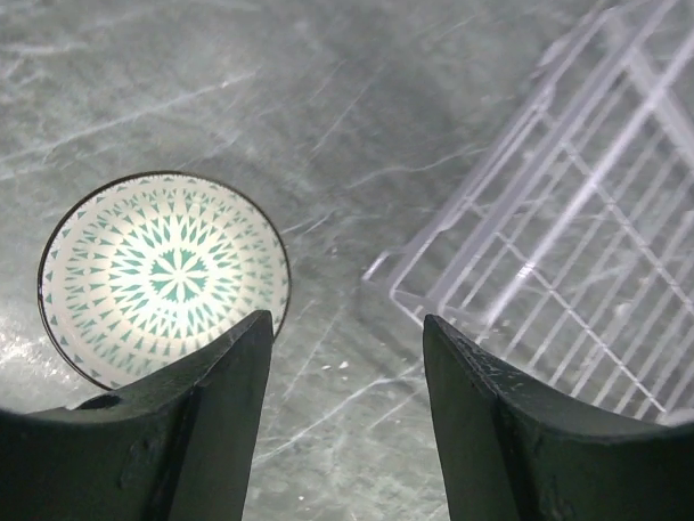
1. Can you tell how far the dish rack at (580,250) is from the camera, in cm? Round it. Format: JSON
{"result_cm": 39}
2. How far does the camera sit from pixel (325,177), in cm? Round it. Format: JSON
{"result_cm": 30}
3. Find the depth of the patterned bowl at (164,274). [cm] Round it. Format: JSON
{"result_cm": 27}
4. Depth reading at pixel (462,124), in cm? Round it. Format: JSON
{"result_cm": 34}
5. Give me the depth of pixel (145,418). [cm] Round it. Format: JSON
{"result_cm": 6}
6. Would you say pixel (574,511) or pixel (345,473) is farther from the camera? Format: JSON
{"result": "pixel (345,473)"}
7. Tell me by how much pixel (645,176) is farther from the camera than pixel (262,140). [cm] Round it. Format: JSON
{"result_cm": 12}
